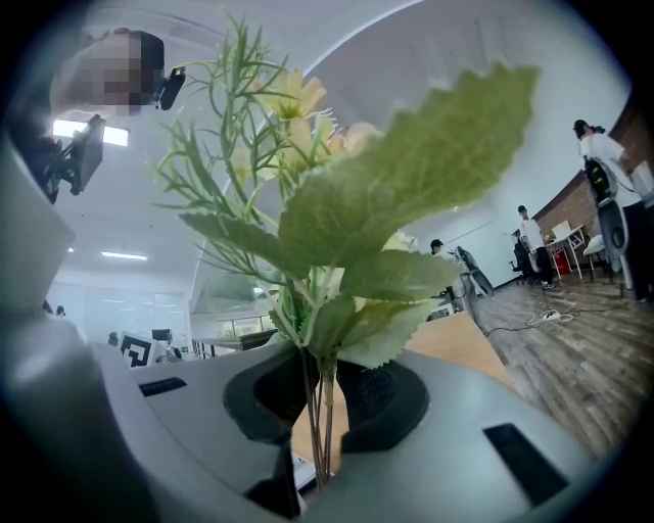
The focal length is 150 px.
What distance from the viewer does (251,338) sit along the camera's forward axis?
2.445ft

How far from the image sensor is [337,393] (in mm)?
430
